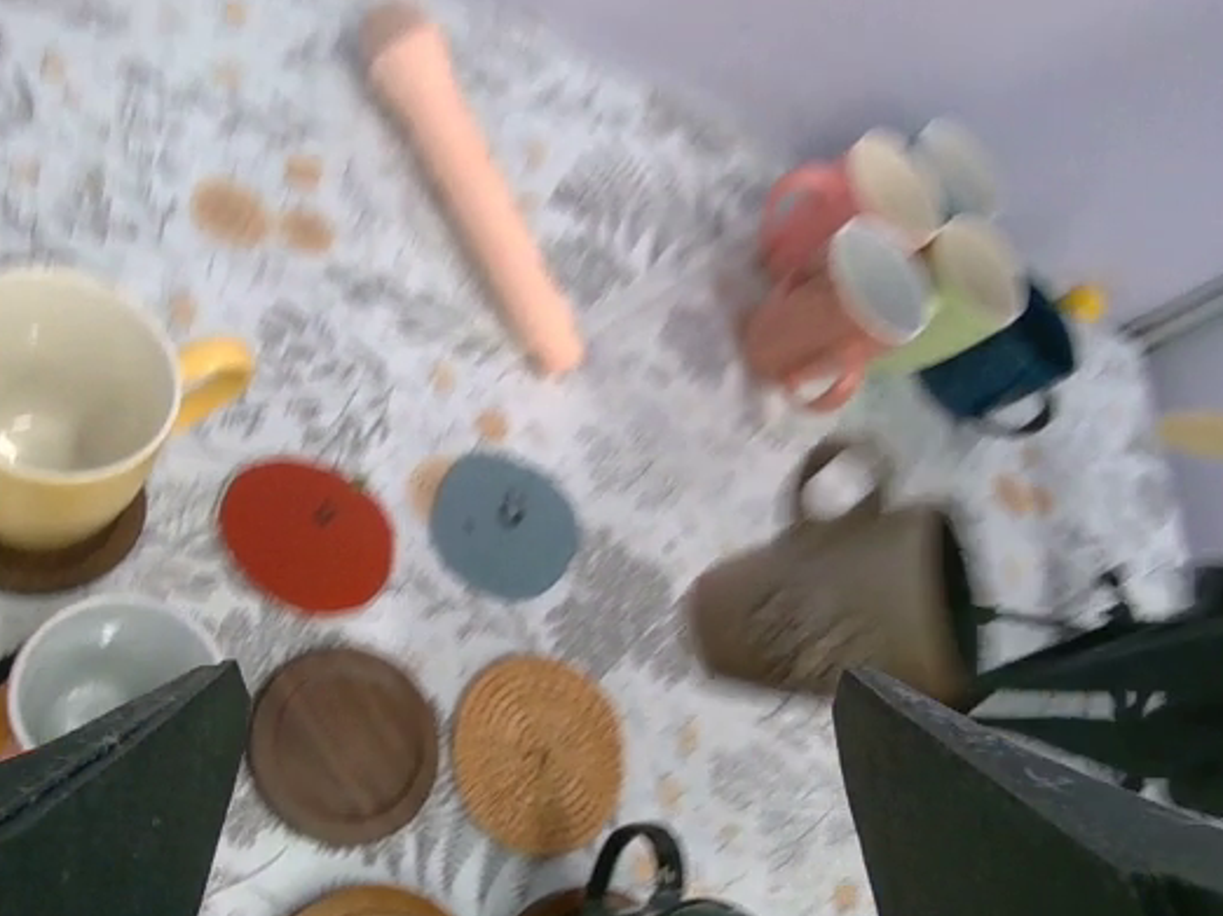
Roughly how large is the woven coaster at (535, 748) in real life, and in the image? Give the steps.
Real size ≈ 9.9 cm
Edge pixels: (537, 657), (537, 856)
Apparent size = 856 - 657 = 199 px
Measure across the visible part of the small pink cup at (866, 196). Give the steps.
Real size ≈ 11.6 cm
Edge pixels: (763, 220), (932, 182)
Apparent size = √((932 - 763)² + (220 - 182)²) = 173 px
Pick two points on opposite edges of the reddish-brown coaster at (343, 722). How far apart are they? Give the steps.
Real size ≈ 8.8 cm
Edge pixels: (343, 647), (343, 844)
Apparent size = 844 - 647 = 197 px
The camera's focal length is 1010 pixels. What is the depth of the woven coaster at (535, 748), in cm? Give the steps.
Depth = focal length · real size / apparent size = 1010 · 9.9 / 199 = 50.2 cm
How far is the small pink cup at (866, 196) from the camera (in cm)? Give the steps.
Depth = focal length · real size / apparent size = 1010 · 11.6 / 173 = 67.7 cm
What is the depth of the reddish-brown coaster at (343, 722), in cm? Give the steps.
Depth = focal length · real size / apparent size = 1010 · 8.8 / 197 = 45.1 cm
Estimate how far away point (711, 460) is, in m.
0.639
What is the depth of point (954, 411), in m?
0.778
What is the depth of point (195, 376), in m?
0.374
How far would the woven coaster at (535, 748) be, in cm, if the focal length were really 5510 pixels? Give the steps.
Depth = focal length · real size / apparent size = 5510 · 9.9 / 199 = 274.1 cm
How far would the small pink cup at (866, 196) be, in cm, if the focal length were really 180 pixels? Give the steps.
Depth = focal length · real size / apparent size = 180 · 11.6 / 173 = 12.1 cm
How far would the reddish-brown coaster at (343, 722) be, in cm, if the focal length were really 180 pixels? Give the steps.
Depth = focal length · real size / apparent size = 180 · 8.8 / 197 = 8.0 cm
